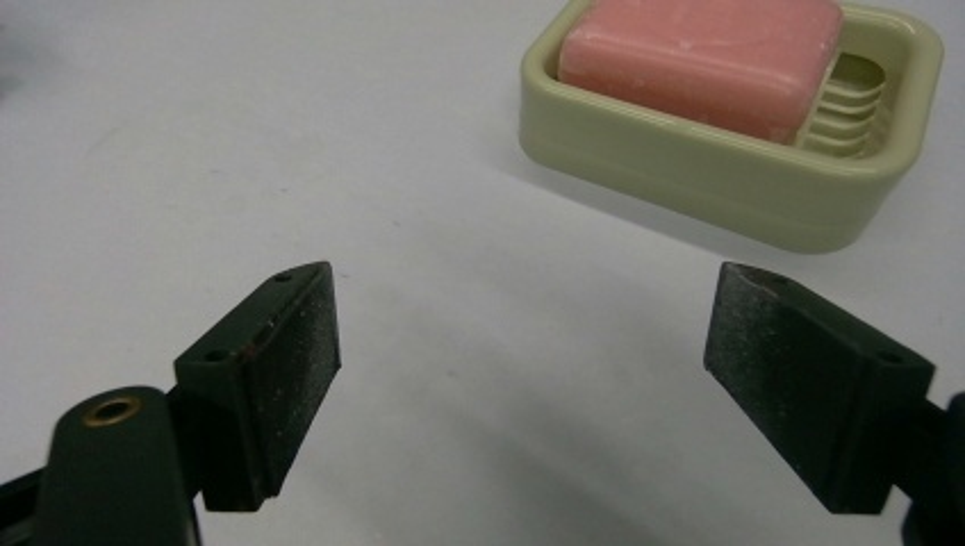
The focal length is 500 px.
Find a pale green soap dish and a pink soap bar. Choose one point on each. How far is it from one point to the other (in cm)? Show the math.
Pale green soap dish: at (729, 171), depth ≈ 14.9 cm
Pink soap bar: at (702, 53), depth ≈ 14.7 cm
Difference in the image plane ≈ 3.6 cm
Depth difference = 14.9 − 14.7 = 0.2 cm
Total distance = √(difference in the image plane² + depth difference²) = √(3.6² + 0.2²) = 3.6 cm
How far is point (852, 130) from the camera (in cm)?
16.1
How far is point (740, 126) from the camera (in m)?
0.15
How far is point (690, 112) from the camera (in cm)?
15.3
